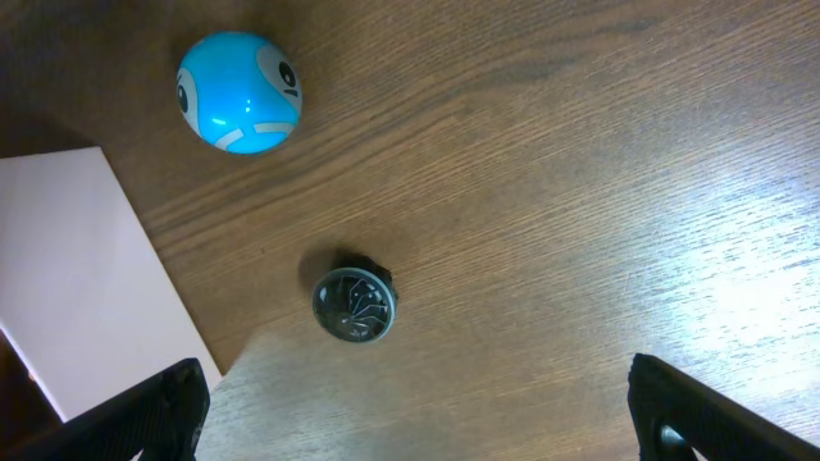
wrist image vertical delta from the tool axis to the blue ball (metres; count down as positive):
-0.054
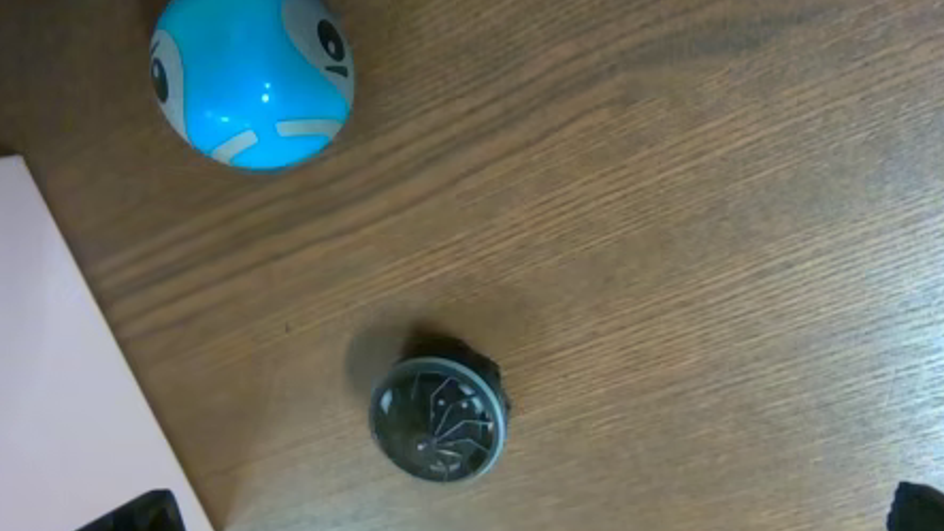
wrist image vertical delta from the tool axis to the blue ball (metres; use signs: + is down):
-0.046
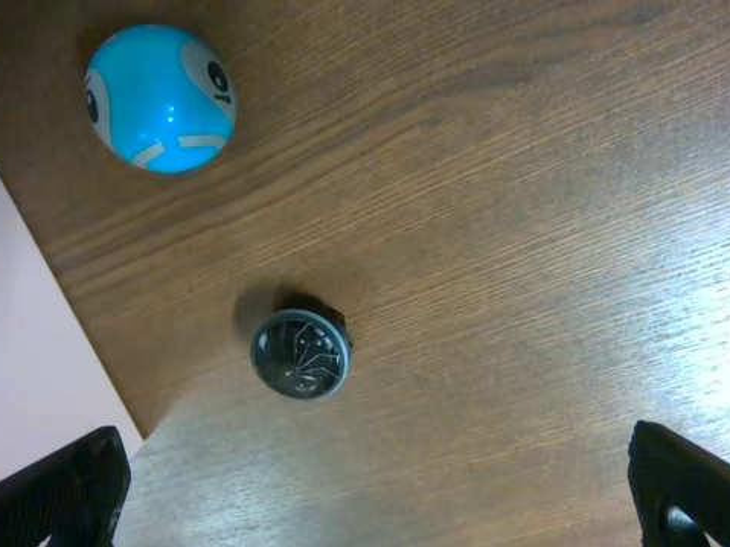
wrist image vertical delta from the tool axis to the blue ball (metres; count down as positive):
-0.054
